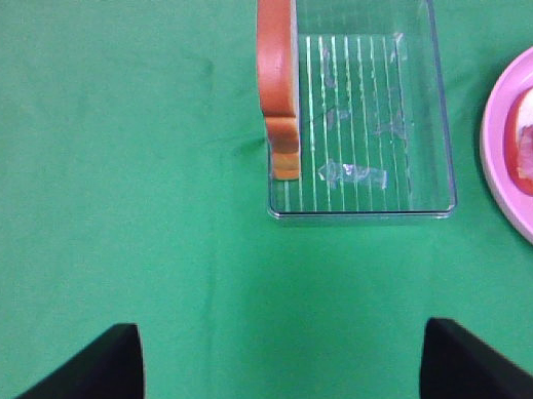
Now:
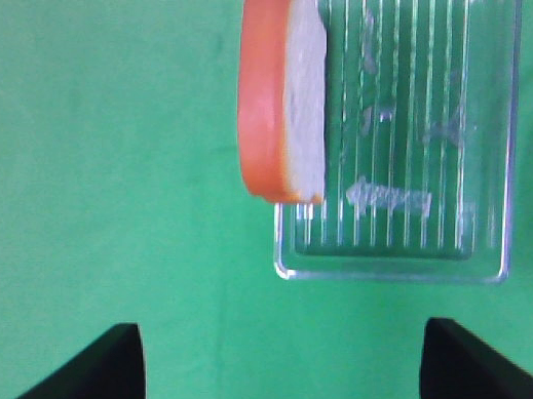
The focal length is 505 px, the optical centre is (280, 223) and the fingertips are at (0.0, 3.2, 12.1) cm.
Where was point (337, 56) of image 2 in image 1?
[303, 77]
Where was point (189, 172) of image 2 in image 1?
[183, 160]
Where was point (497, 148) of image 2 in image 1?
[431, 138]
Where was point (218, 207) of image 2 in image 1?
[208, 186]
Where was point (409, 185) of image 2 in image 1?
[368, 164]
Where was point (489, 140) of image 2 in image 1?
[424, 132]
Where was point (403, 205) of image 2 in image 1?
[365, 179]
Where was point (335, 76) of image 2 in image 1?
[302, 89]
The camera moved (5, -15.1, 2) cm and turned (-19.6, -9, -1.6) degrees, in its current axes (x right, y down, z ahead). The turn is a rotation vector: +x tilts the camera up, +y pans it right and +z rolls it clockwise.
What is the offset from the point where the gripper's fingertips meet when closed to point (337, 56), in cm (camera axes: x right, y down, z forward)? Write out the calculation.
Same point in image 1: (303, 77)
Lens distortion: small
Corrected for the turn = (303, 77) rotated by (19.6, 9, 1.6) degrees = (404, -145)
Shift in y = -145 − 56 = -201 px
Pixels from centre = -145 − 223 = -368 px
Depth = (focal length × move down − pixels from centre × move ahead) ÷ shift = (505 × (-15.1) − (-368) × 2) ÷ (-201) = (-7625.5 − (-736)) ÷ (-201) = -6889.5 ÷ (-201) = 34.3 cm
Right of the camera = (x − centre x) × depth ÷ focal length = (337 − 280) × 34.3 ÷ 505 = 3.9 cm
Down from the camera = (y − centre y) × depth ÷ focal length = (56 − 223) × 34.3 ÷ 505 = -11.3 cm
Offset = (right, down, depth) − fingertips = (3.9, -11.3, 34.3) − (0.0, 3.2, 12.1) = (3.9, -14.5, 22.2) cm
Would closing now pinch that exact spot? no
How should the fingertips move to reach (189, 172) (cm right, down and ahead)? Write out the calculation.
Same point in image 1: (183, 160)
Lens distortion: small
Corrected for the turn = (183, 160) rotated by (19.6, 9, 1.6) degrees = (263, -30)
Shift in y = -30 − 172 = -202 px
Pixels from centre = -30 − 223 = -253 px
Depth = (focal length × move down − pixels from centre × move ahead) ÷ shift = (505 × (-15.1) − (-253) × 2) ÷ (-202) = (-7625.5 − (-506)) ÷ (-202) = -7119.5 ÷ (-202) = 35.2 cm
Right of the camera = (x − centre x) × depth ÷ focal length = (189 − 280) × 35.2 ÷ 505 = -6.3 cm
Down from the camera = (y − centre y) × depth ÷ focal length = (172 − 223) × 35.2 ÷ 505 = -3.6 cm
Offset = (right, down, depth) − fingertips = (-6.3, -3.6, 35.2) − (0.0, 3.2, 12.1) = (-6.3, -6.8, 23.1) cm
Would closing now pinch that exact spot? no
